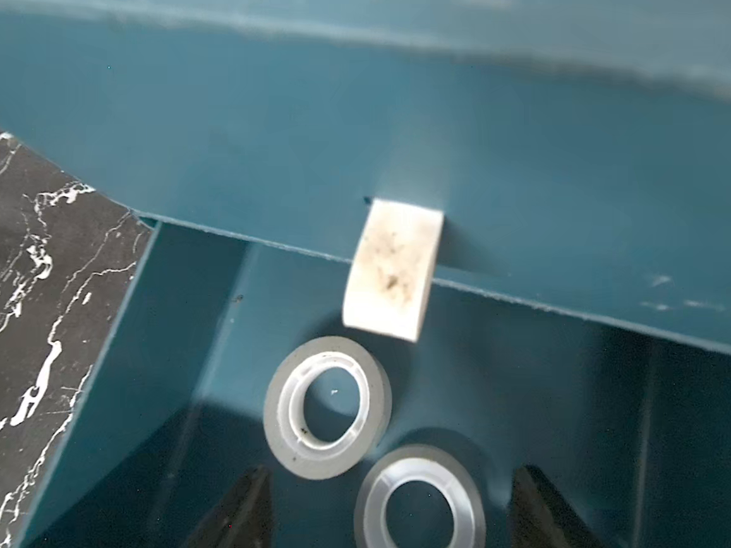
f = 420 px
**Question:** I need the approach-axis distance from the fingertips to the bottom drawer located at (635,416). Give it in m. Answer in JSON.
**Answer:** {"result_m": 0.055}

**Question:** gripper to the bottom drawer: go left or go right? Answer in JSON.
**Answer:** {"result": "right"}

